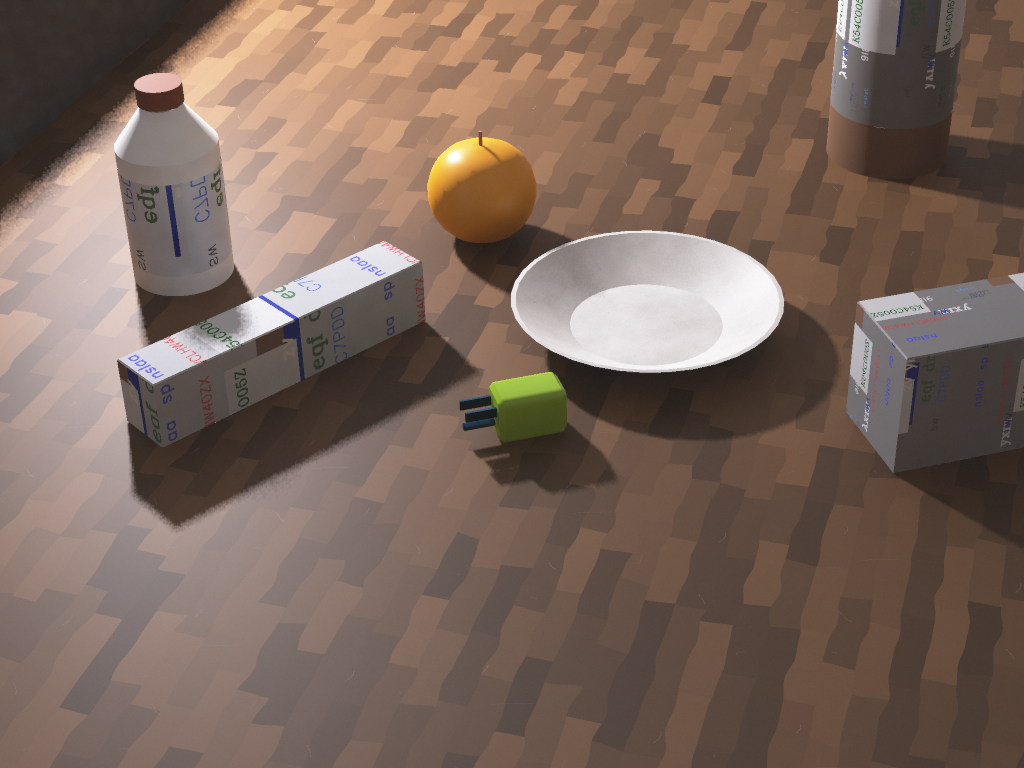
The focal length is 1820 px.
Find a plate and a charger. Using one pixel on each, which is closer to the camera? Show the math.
Plate: at (647, 301), depth ≈ 117.5 cm
Charger: at (520, 408), depth ≈ 104.2 cm
Compare the depths: 104.2 < 117.5
Closer to the camera: charger
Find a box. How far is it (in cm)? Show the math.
Location: (271, 342)
Edge pixels: (125, 410), (422, 276)
Size in the image = √((422 − 125)² + (410 − 276)²) = 326 px
Actual size ≈ 20.5 cm
Depth = focal length × actual size / size in the image = 1820 × 20.5 / 326 = 114.4 cm
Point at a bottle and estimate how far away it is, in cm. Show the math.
Location: (173, 193)
Edge pixels: (156, 73), (187, 294)
Size in the image = √((187 − 156)² + (294 − 73)²) = 223 px
Actual size ≈ 14.6 cm
Depth = focal length × actual size / size in the image = 1820 × 14.6 / 223 = 119.2 cm
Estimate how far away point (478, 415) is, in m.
1.044
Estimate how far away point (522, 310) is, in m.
1.137
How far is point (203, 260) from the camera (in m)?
1.193
